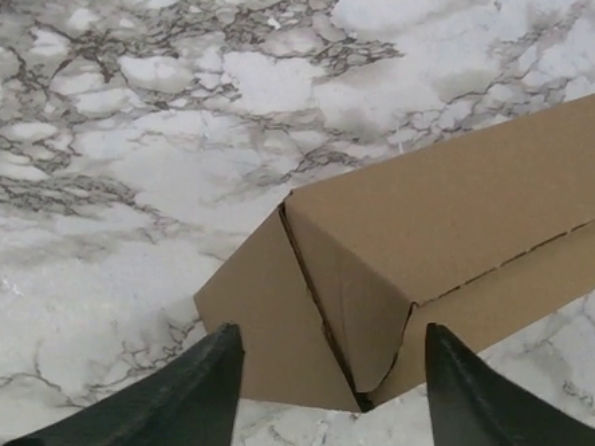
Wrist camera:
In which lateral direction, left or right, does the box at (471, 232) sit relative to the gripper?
Right
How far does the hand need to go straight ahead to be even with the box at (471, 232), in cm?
Approximately 1.4 centimetres
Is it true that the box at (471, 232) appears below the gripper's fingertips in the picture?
No
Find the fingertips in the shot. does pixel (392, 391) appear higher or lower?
Lower
